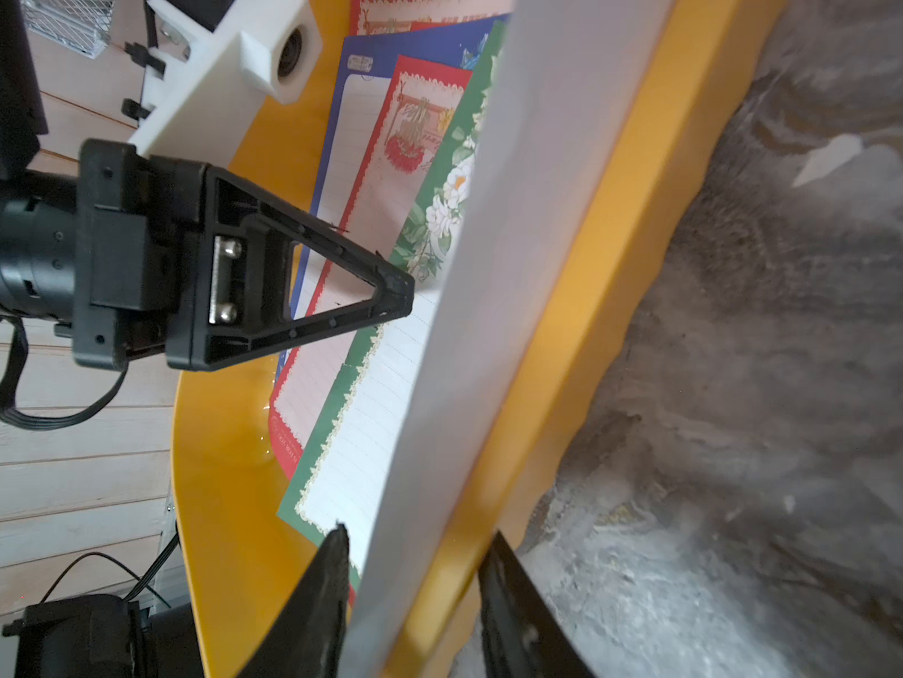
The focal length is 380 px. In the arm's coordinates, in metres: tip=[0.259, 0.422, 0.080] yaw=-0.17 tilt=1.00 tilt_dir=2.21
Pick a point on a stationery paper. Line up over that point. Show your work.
Stationery paper: pixel (337, 483)
Spot straight below the gripper: (548, 505)
Gap right in the image ~ -0.099 m
Gap up in the image ~ -0.005 m, after correcting for the viewing angle (in raw pixels, the point is above the landing spot)
Image right, in the arm's axes = (cos(yaw), sin(yaw)) = (cos(-0.17), sin(-0.17)) = (0.986, -0.169)
Image up, in the arm's axes = (-sin(yaw), cos(yaw)) = (0.169, 0.986)
Move = gap right * image right + gap up * image up = -0.099 * (0.986, -0.169) + (-0.005) * (0.169, 0.986) = (-0.098, 0.012) m
Target = tip + move = (0.259, 0.422) + (-0.098, 0.012) = (0.161, 0.434) m
Distance to move = sqrt((-0.098)**2 + 0.012**2) = 0.099 m
Lined up before moving (within 0.02 m)? 0.099 >= 0.02, so no
